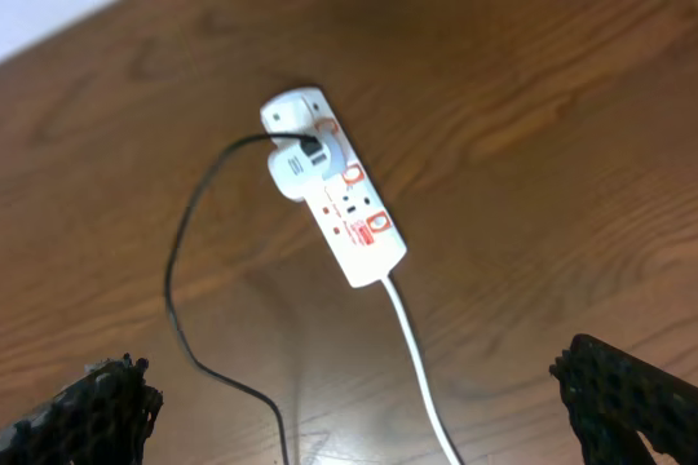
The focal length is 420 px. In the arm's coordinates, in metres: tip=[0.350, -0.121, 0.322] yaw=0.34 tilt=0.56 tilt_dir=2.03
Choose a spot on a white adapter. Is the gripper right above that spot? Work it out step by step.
White adapter: pixel (318, 172)
Spot straight below the gripper: (364, 307)
Offset right in the picture ≈ -0.040 m
Offset up in the picture ≈ 0.124 m
Picture right, in the arm's axes = (cos(yaw), sin(yaw)) = (cos(0.34), sin(0.34)) = (0.943, 0.333)
Picture up, in the arm's axes = (-sin(yaw), cos(yaw)) = (-0.333, 0.943)
Move = offset right · picture right + offset up · picture up = -0.040 · (0.943, 0.333) + 0.124 · (-0.333, 0.943) = (-0.079, 0.104) m
New position = tip + move = (0.350, -0.121) + (-0.079, 0.104) = (0.271, -0.017) m
Distance to move = √((-0.079)² + 0.104²) = 0.131 m
Lined up (within 0.02 m)? 0.131 ≥ 0.02, so no
